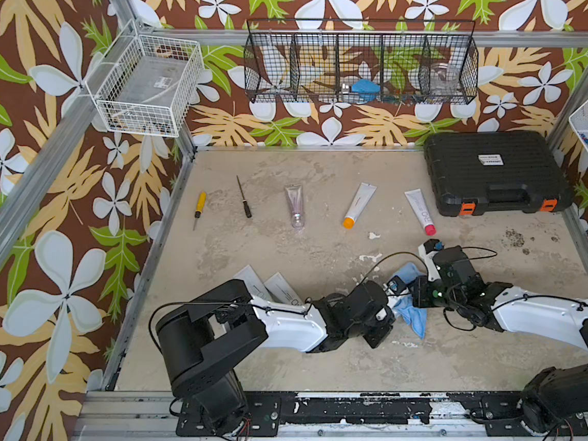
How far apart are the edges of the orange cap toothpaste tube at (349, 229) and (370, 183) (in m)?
0.168
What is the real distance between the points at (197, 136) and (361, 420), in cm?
95.7
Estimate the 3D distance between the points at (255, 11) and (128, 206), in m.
0.574
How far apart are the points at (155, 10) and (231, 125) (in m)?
0.379
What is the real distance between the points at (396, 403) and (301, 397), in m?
0.198
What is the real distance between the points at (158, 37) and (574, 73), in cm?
110.7
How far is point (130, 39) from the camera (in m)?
0.897
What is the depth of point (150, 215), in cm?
103.5
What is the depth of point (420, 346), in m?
0.850
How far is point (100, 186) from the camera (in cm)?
83.2
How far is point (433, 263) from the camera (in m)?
0.747
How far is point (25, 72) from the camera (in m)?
0.630
